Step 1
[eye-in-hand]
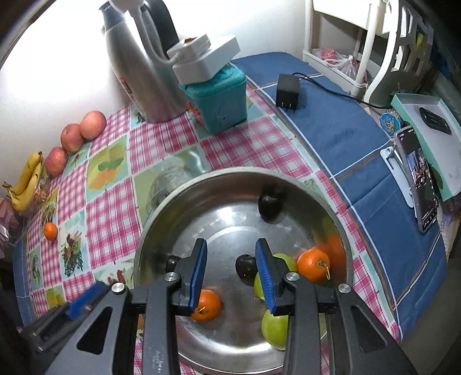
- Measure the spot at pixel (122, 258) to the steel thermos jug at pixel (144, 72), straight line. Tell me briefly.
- Around 28.3 centimeters, point to point.
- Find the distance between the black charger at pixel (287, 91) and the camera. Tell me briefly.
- Roughly 23.4 centimeters from the viewpoint.
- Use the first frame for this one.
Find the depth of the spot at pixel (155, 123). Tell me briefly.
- It's 30.1 centimeters away.
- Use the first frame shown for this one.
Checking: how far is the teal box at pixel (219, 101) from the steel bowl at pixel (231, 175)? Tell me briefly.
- Somewhere around 10.1 centimeters.
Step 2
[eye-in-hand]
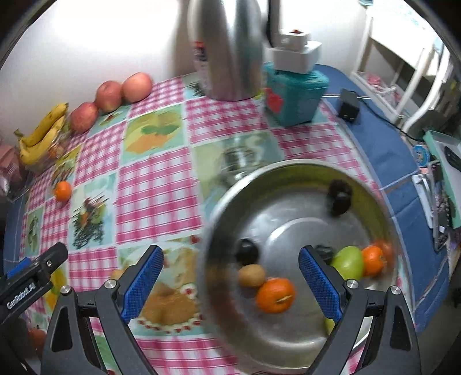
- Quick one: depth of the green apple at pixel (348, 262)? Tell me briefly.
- Depth: 13.7 centimeters.
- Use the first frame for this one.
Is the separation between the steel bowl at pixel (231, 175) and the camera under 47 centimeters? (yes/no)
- yes
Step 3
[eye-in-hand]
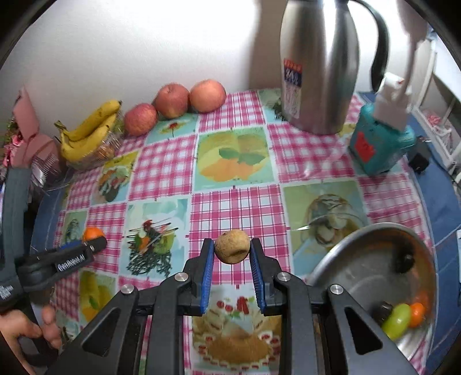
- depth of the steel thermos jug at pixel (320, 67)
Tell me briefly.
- That's 16.0 centimeters.
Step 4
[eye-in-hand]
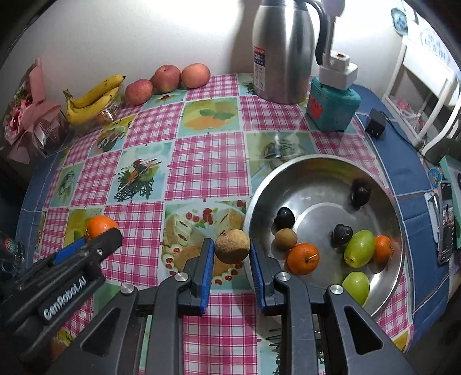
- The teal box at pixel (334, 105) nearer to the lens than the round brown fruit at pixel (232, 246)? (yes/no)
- no
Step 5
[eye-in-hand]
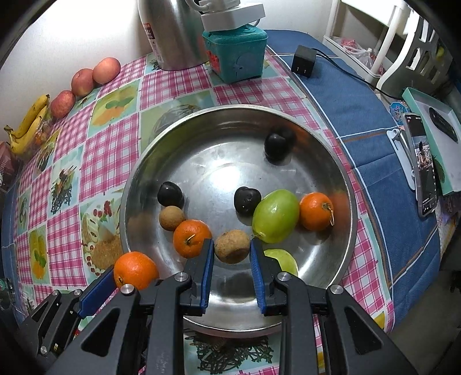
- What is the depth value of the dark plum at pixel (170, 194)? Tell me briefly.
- Roughly 17.2 centimeters.
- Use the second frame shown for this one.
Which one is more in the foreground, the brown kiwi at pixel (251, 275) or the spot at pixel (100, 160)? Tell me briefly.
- The brown kiwi at pixel (251, 275), I think.
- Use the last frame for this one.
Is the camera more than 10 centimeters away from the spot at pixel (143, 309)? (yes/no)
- no
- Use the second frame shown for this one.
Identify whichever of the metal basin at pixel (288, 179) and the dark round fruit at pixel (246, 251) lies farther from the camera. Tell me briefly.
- Probably the metal basin.
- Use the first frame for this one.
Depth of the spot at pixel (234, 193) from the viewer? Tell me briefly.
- Roughly 21.0 centimeters.
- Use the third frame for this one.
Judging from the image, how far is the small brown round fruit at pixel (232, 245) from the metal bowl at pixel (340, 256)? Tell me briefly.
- I'd say 12.8 centimeters.
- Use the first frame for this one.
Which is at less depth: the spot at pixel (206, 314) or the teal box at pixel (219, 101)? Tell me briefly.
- It's the spot at pixel (206, 314).
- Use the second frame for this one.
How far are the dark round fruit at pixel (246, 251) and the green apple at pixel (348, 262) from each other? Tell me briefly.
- It's about 10.5 centimeters.
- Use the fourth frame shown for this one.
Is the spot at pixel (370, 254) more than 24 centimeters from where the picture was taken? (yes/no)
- no
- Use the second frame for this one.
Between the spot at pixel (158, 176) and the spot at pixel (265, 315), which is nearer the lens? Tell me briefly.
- The closer one is the spot at pixel (265, 315).
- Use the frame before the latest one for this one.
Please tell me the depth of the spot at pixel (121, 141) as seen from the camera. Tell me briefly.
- 31.9 centimeters.
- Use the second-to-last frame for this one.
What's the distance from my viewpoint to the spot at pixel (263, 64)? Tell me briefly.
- 26.2 centimeters or so.
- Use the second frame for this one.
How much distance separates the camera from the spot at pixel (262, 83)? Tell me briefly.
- Somewhere near 28.7 centimeters.
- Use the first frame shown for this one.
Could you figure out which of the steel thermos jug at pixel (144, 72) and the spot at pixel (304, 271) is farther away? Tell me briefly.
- The steel thermos jug at pixel (144, 72) lies farther out.
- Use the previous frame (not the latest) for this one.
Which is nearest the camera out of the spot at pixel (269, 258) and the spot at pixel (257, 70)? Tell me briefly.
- The spot at pixel (269, 258) is closer to the camera.
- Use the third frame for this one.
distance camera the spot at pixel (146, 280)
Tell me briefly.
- Close to 20.5 centimeters.
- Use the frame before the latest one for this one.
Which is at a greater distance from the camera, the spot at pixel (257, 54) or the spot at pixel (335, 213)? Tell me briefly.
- The spot at pixel (257, 54) is deeper.
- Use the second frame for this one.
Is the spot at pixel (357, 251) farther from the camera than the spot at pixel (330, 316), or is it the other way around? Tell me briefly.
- The spot at pixel (357, 251) is the farther one.
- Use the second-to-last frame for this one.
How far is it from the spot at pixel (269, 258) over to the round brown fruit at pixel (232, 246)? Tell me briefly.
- Roughly 2.6 centimeters.
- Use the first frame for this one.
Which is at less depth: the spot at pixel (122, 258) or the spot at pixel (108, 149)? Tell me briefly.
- The spot at pixel (122, 258) sits closer.
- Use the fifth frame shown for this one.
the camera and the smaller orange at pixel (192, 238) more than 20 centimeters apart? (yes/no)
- no
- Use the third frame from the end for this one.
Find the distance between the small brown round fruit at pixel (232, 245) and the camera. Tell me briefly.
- 11.2 centimeters, roughly.
